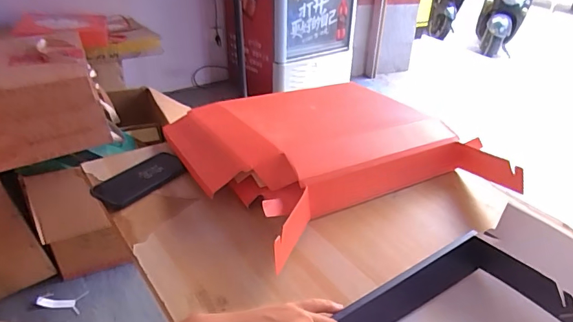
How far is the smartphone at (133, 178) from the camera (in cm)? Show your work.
Opposite edges: (100, 202), (180, 161)
Real size across the view ≈ 16.1 cm
Size in pixels = √((180 - 100)² + (202 - 161)²) = 90 px
Focal length ≈ 430 px
Distance = focal length × real size / size in pixels = 430 × 16.1 / 90 = 76.9 cm
